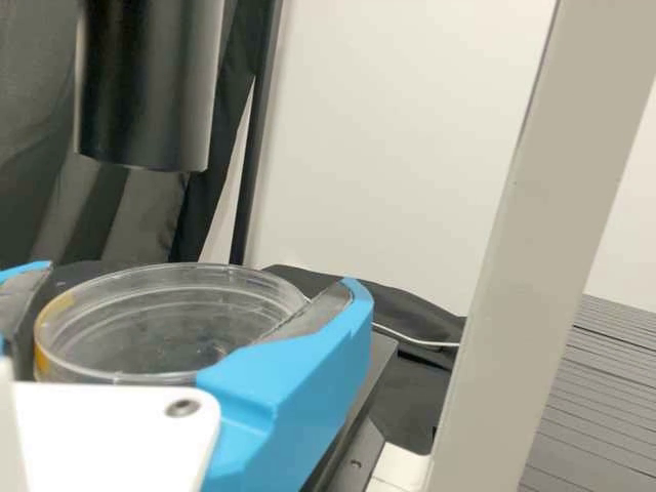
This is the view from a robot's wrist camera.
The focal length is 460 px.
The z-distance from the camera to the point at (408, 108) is 82 centimetres.
